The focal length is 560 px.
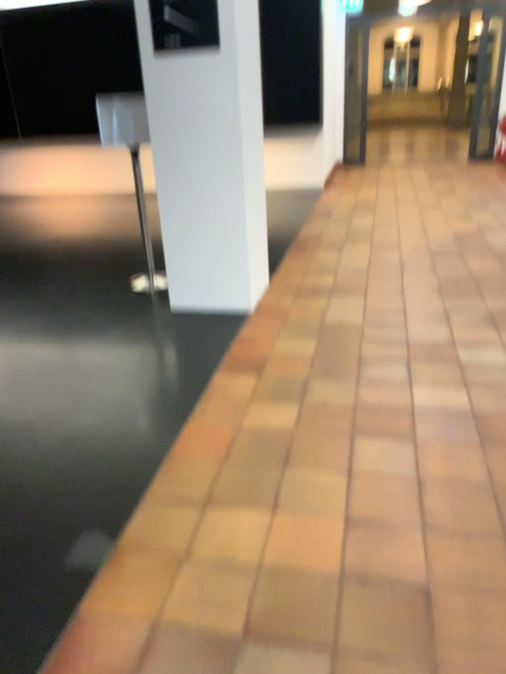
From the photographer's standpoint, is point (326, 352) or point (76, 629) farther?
point (326, 352)

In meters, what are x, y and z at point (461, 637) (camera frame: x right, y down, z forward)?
(0.56, 0.83, 1.50)

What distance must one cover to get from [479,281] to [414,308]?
83cm

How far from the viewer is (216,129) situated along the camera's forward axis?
10.8 ft

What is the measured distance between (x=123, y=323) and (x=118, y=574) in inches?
93.8

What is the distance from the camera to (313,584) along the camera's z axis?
5.58ft

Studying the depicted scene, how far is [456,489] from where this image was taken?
6.79 ft

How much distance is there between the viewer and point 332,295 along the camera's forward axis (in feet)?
13.9

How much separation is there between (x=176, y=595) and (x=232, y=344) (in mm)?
1945

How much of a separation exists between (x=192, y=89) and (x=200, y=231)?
837 millimetres

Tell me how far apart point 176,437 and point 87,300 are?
233 cm

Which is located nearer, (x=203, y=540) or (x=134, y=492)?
(x=203, y=540)

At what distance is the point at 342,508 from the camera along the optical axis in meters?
2.01

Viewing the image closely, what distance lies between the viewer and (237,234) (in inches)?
139

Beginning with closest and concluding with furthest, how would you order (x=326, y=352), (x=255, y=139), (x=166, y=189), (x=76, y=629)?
(x=76, y=629)
(x=326, y=352)
(x=166, y=189)
(x=255, y=139)

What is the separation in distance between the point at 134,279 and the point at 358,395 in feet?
8.60

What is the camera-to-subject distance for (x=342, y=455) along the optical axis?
7.60 feet

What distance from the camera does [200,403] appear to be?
2834mm

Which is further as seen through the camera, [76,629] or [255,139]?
[255,139]

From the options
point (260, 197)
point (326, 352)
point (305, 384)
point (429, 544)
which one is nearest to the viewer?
point (429, 544)

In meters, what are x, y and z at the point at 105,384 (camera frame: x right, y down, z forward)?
(-0.81, 0.30, 3.10)

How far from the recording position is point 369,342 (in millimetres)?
3391

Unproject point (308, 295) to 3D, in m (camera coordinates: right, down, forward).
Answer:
(0.43, -0.27, 4.26)
